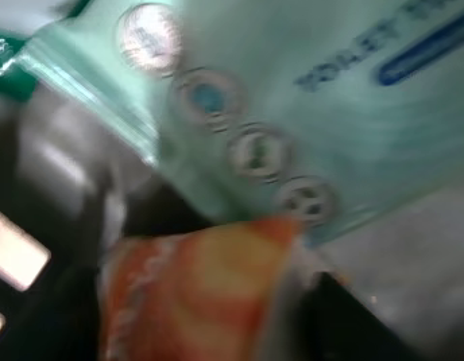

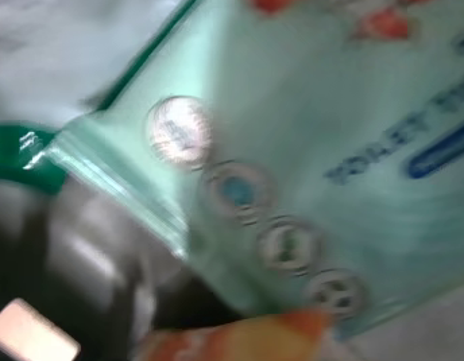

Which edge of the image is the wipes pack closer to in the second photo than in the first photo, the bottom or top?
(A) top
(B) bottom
B
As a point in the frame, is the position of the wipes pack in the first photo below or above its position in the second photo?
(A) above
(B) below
A
